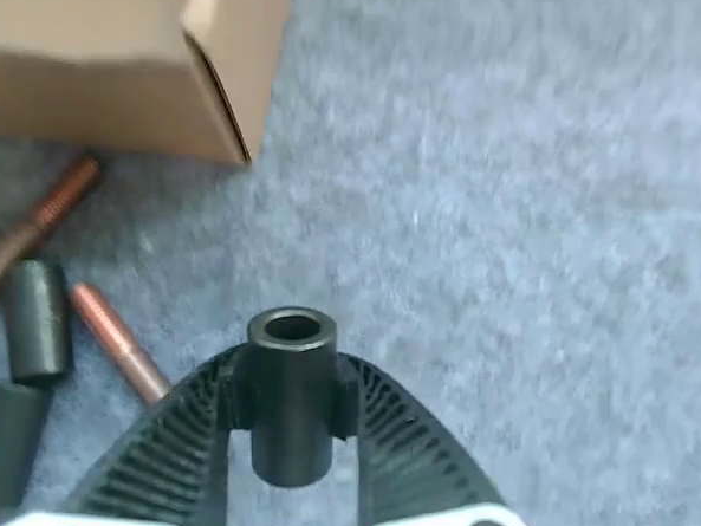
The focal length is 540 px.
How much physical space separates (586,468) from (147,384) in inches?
5.18

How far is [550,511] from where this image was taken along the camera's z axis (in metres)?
0.16

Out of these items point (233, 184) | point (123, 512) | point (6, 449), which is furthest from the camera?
point (233, 184)

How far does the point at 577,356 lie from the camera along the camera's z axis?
16.8 centimetres

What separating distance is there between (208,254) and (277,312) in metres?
0.07

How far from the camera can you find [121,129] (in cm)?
16.2

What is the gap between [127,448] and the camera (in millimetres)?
89

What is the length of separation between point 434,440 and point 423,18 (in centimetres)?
16.2

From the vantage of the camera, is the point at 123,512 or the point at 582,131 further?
the point at 582,131

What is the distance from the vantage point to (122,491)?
0.08 metres

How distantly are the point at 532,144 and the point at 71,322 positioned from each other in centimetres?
16.4

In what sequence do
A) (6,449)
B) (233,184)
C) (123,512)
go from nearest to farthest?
(123,512), (6,449), (233,184)

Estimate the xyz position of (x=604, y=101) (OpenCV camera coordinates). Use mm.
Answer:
(89, -57, 191)

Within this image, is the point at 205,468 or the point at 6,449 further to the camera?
the point at 6,449

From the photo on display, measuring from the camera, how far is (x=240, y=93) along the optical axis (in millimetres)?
154

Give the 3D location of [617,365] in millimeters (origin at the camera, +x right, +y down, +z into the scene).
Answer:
(82, 31, 167)

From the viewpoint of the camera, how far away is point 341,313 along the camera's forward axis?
0.17 m

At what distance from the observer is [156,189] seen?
18.4cm

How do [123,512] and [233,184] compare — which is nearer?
[123,512]

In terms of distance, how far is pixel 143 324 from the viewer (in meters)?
0.17

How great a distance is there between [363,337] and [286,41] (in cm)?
11.3

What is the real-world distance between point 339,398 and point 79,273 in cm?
11.1

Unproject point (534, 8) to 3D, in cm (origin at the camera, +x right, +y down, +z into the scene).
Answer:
(6.8, -9.4, 20.1)
